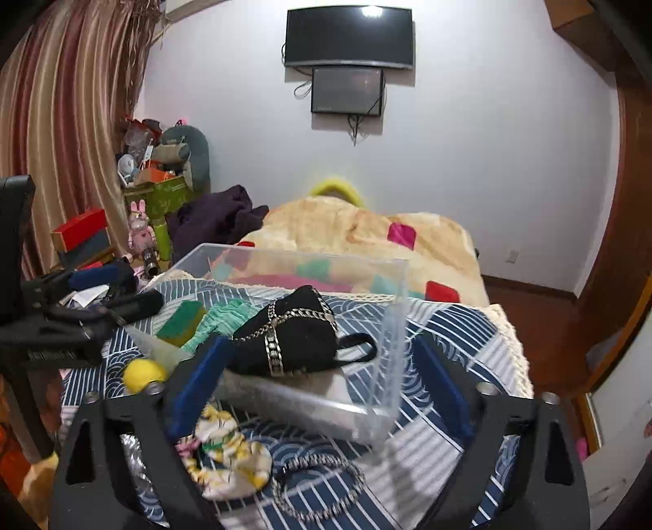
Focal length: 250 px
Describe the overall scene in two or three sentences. A room with pale walls has a wall-mounted screen, striped curtains and a heap of bedding in the background. In front, a surface covered with a blue and white patterned cloth holds a clear container with a small black bag, along with a sponge, cloths and hair accessories. Black gripper parts with blue pads reach in from the edges.
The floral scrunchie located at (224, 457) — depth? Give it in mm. roughly 137 millimetres
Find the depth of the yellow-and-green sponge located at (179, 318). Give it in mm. roughly 246 millimetres
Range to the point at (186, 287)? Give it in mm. roughly 283 millimetres
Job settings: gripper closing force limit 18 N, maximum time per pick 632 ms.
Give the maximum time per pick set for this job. 632 ms
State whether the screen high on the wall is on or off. Off
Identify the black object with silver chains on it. It is a small black bag with a strap.
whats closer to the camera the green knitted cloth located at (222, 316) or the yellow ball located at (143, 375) the yellow ball
